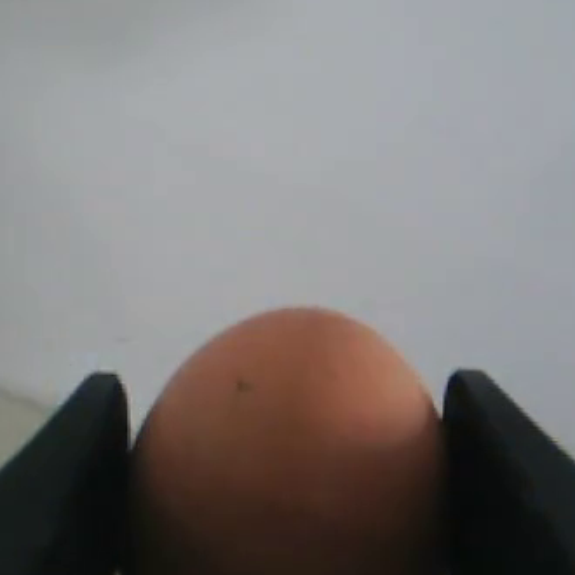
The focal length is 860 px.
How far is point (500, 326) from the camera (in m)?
0.406
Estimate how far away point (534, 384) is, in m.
0.417
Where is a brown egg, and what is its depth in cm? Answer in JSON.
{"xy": [286, 466], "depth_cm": 9.5}
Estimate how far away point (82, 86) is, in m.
0.392
